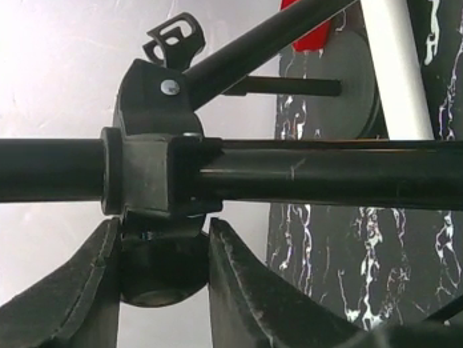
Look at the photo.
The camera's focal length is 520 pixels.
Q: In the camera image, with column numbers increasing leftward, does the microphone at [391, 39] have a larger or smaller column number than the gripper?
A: smaller
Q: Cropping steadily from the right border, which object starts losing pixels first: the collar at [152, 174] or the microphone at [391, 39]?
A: the microphone
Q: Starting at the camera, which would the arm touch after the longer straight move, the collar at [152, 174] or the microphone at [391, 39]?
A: the microphone
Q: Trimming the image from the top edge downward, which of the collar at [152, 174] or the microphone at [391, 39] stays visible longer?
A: the collar
